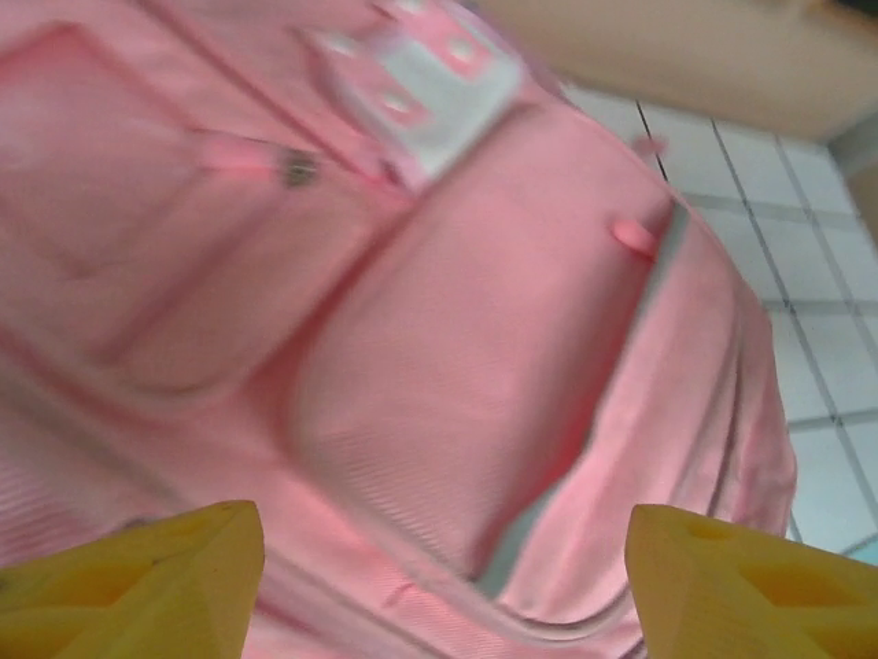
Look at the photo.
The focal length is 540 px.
Prompt: Right or left — which way should the gripper go to back away from the soft pink backpack at column 331, row 275?
Response: Right.

Prompt: If the gripper's fingertips can travel only 0.18 m, is the pink plastic strap buckle at column 449, row 33 within reach?
Response: No.

Prompt: The soft pink backpack at column 331, row 275 doesn't move. Which direction in the frame, up or down, does the pink plastic strap buckle at column 449, row 33 have to travel to reach it?
Response: Down.

